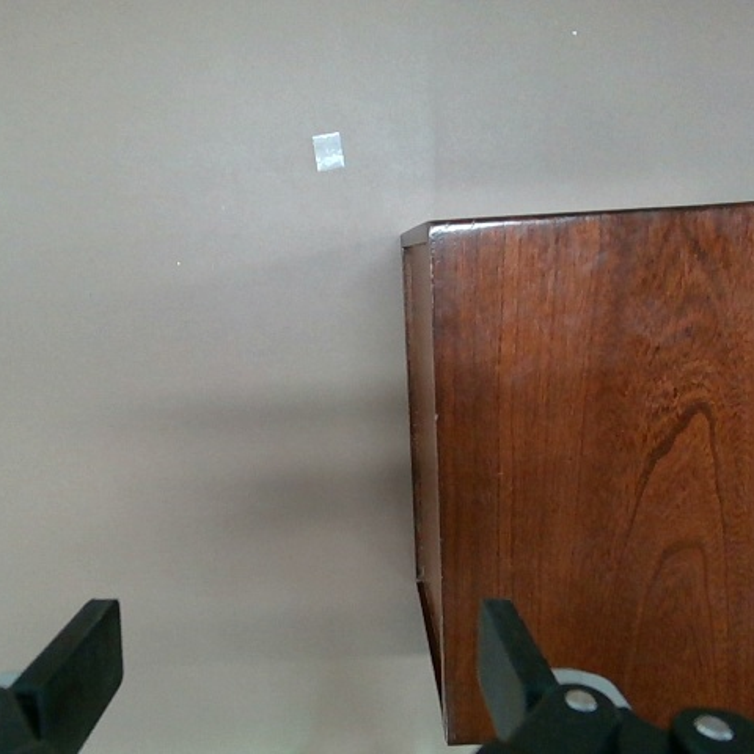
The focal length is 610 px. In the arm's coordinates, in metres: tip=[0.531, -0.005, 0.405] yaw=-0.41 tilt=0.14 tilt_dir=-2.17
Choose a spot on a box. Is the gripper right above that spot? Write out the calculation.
Box: pixel (635, 470)
Where the gripper would land: (339, 352)
Gap right in the picture ≈ 0.185 m
Gap up in the picture ≈ -0.039 m
Picture right, in the arm's axes = (cos(yaw), sin(yaw)) = (cos(-0.41), sin(-0.41)) = (0.917, -0.399)
Picture up, in the arm's axes = (-sin(yaw), cos(yaw)) = (0.399, 0.917)
Move = gap right * picture right + gap up * picture up = 0.185 * (0.917, -0.399) + (-0.039) * (0.399, 0.917) = (0.154, -0.110) m
Target = tip + move = (0.531, -0.005) + (0.154, -0.110) = (0.685, -0.115) m
Length of the move = sqrt(0.154^2 + (-0.110)^2) = 0.189 m
Lined up (within 0.02 m)? 0.189 >= 0.02, so no
